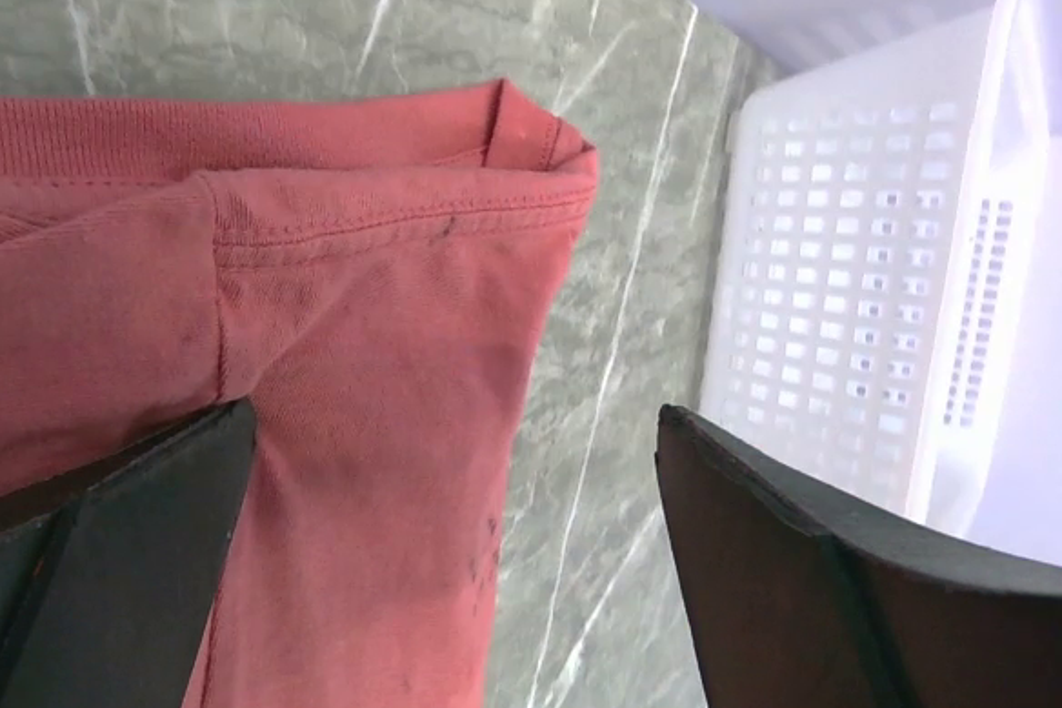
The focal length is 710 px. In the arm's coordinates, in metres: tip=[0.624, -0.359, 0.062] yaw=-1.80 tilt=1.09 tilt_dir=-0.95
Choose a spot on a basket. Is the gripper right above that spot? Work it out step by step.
Basket: at (862, 310)
Spot straight below the gripper: (364, 396)
Error right in the image: about 0.189 m
Error up in the image: about 0.009 m
Image right, in the arm's axes = (cos(yaw), sin(yaw)) = (cos(-1.80), sin(-1.80)) = (-0.227, -0.974)
Image up, in the arm's axes = (-sin(yaw), cos(yaw)) = (0.974, -0.227)
Move = error right * image right + error up * image up = 0.189 * (-0.227, -0.974) + 0.009 * (0.974, -0.227) = (-0.034, -0.186) m
Target = tip + move = (0.624, -0.359) + (-0.034, -0.186) = (0.590, -0.545) m
Length of the move = sqrt((-0.034)^2 + (-0.186)^2) = 0.189 m
Lined up (within 0.02 m)? 0.189 >= 0.02, so no
